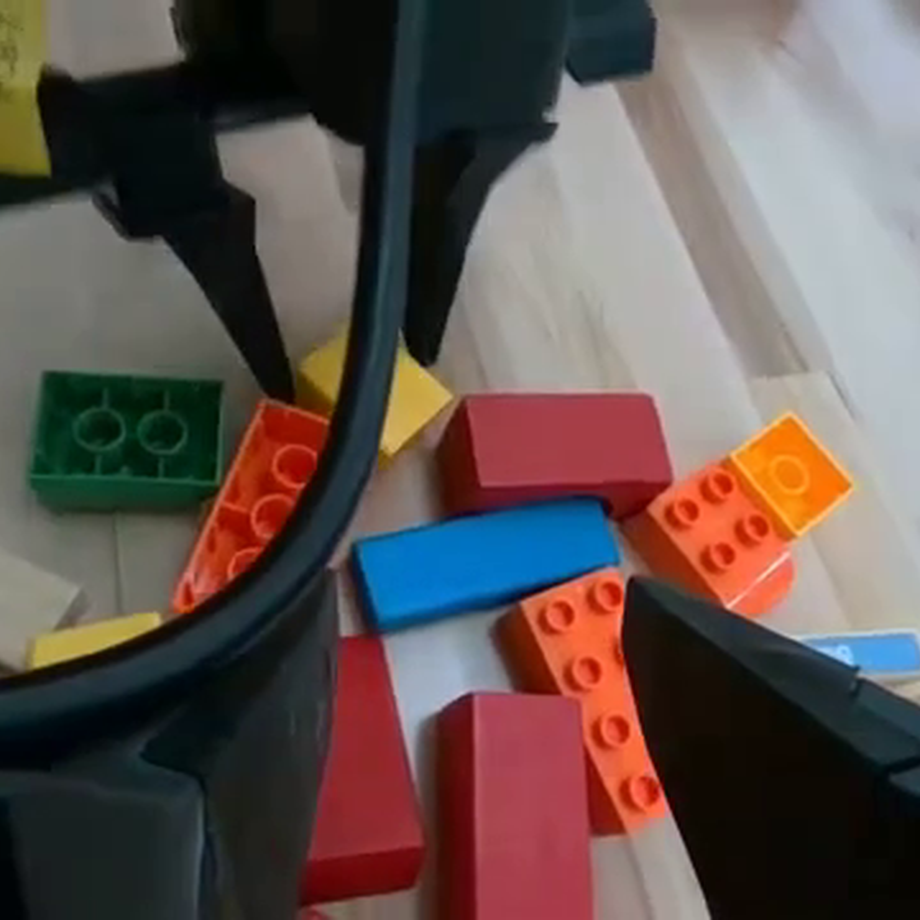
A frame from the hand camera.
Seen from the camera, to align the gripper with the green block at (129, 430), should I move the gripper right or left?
left
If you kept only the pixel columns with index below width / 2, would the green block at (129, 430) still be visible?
yes
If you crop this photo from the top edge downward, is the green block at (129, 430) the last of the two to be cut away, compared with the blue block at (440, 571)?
no
